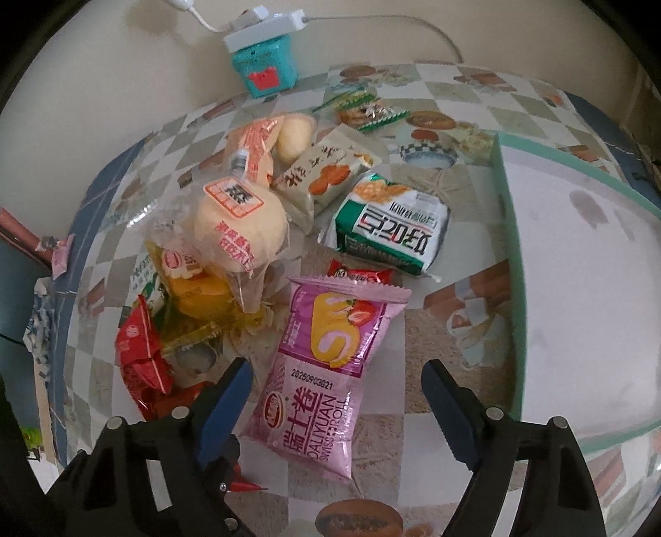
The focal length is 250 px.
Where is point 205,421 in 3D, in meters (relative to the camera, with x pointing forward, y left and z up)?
(0.066, 0.041, -0.041)

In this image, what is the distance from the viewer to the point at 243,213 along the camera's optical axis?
12.3cm

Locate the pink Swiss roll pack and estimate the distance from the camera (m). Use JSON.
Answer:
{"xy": [326, 372], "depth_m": 0.108}

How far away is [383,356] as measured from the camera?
140 mm

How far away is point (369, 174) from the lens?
0.16 m

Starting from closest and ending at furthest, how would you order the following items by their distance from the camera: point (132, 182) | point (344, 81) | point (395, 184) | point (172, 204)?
point (172, 204)
point (395, 184)
point (344, 81)
point (132, 182)

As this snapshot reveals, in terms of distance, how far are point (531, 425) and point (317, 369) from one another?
9.0cm

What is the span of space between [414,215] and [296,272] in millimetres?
85

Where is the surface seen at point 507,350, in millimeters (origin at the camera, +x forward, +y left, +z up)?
(125, -104, -35)

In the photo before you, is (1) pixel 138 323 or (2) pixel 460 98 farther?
(2) pixel 460 98

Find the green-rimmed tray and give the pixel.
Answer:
[585,289]

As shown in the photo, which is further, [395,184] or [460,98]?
[460,98]

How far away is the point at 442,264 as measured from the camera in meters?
0.15

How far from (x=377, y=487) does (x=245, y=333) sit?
5.07 inches

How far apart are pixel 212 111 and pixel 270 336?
15.87 inches

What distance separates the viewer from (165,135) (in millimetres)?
328

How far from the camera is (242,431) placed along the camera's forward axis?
13.8cm

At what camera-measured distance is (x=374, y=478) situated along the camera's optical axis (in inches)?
4.54

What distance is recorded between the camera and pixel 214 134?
0.27 m
